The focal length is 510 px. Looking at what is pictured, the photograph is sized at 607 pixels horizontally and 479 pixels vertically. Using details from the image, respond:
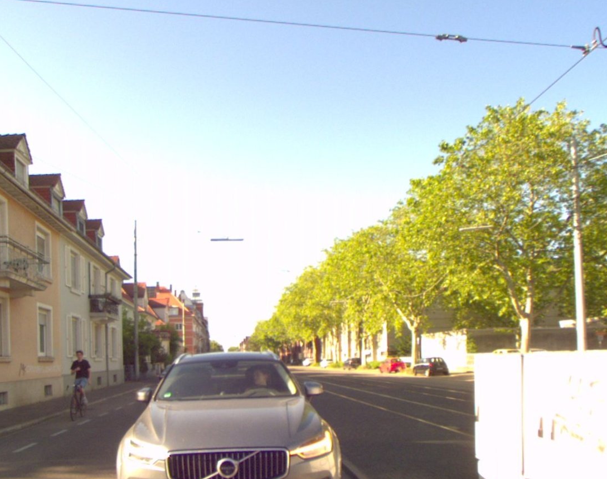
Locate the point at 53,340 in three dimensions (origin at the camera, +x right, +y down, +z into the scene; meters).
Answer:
(-10.26, 3.96, 19.24)

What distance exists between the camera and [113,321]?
27656 millimetres

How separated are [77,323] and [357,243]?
103ft

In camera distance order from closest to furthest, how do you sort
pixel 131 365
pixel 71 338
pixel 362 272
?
1. pixel 71 338
2. pixel 131 365
3. pixel 362 272

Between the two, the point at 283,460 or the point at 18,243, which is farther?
the point at 18,243

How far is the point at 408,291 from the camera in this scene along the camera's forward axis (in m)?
44.2

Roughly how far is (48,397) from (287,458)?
18.0m

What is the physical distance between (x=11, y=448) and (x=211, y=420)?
7250mm

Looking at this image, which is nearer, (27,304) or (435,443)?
(435,443)

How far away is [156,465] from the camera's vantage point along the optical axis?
3.46 meters

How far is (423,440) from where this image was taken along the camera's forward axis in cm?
896

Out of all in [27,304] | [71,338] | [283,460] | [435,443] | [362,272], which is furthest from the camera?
[362,272]

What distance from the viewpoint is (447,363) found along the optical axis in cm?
4048

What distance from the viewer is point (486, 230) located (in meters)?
32.6

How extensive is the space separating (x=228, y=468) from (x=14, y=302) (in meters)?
15.5

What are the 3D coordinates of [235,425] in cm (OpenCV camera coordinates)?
(-60, 164, 426)

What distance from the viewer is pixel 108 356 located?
2821 cm

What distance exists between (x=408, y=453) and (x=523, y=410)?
3.77 m

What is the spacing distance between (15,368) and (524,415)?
53.1ft

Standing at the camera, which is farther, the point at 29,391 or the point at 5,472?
the point at 29,391

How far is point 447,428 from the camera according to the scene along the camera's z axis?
10589 mm

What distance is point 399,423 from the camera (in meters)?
11.3

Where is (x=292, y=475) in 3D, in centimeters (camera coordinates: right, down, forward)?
(-7, 176, 359)
